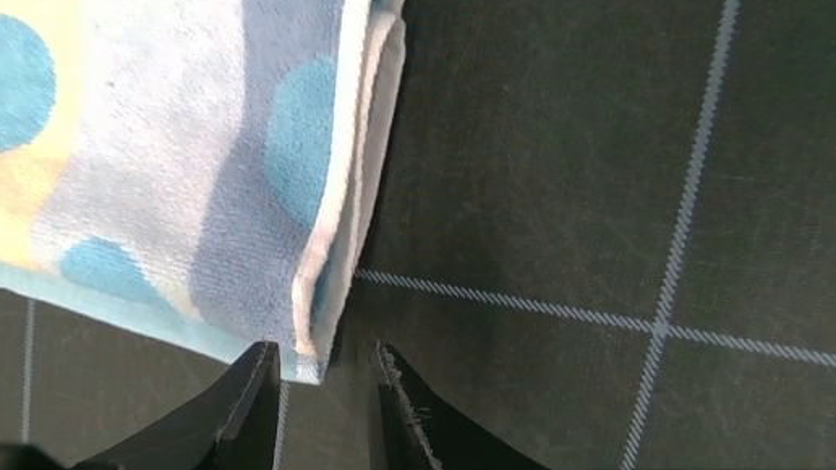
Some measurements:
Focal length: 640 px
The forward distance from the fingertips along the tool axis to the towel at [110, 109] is 0.09m.
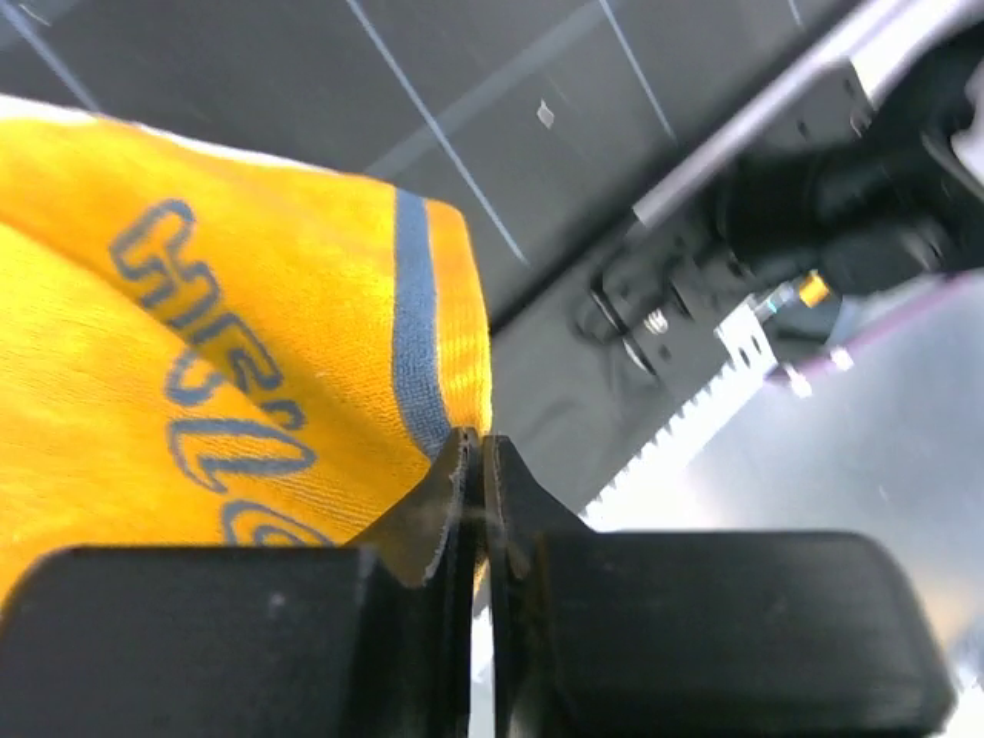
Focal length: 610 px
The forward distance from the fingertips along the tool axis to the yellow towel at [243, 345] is 0.03m.
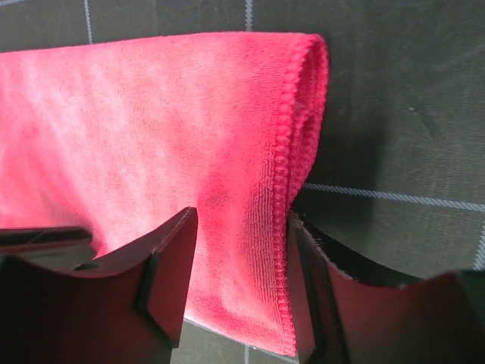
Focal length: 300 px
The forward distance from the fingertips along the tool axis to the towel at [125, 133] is 0.04m.
